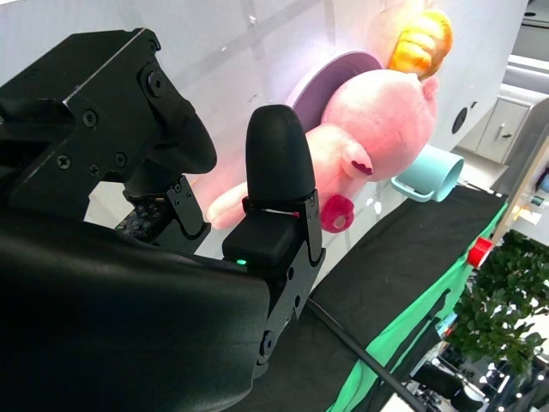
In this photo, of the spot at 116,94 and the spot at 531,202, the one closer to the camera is the spot at 116,94.
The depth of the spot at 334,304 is 89 cm.
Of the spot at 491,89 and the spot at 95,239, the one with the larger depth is the spot at 491,89.
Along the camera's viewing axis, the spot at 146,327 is 6 cm out.
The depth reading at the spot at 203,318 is 7 cm.
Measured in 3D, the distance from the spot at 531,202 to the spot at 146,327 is 265 cm.
